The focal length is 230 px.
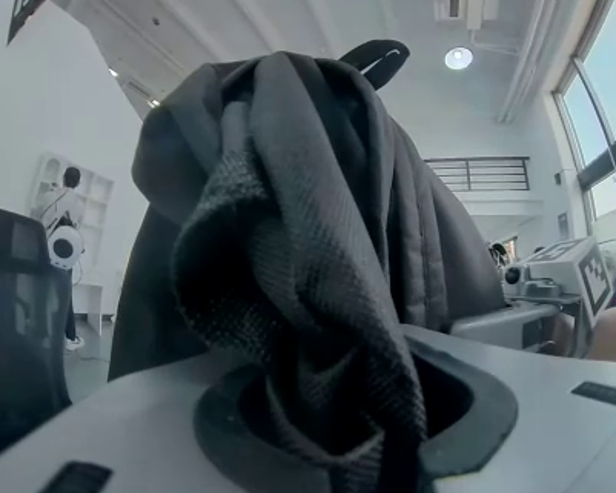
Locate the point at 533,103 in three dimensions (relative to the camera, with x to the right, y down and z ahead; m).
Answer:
(3.987, -2.471, 2.450)

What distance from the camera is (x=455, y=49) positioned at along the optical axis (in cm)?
243.9

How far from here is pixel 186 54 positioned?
170.81 inches

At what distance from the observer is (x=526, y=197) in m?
3.059

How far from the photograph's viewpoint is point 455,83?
3.542 metres

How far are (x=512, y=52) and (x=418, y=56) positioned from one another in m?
1.936

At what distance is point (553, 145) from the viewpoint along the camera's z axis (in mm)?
2170

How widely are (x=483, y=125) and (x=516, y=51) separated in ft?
5.530

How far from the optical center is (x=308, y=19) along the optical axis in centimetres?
343.4

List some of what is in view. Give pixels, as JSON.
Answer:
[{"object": "backpack", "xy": [312, 327]}]

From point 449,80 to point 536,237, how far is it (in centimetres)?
371.4

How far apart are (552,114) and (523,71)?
87.9 centimetres

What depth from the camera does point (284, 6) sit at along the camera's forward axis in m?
3.208

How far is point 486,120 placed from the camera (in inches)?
137.47

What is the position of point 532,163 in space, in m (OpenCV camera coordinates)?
(4.169, -1.449, 2.936)
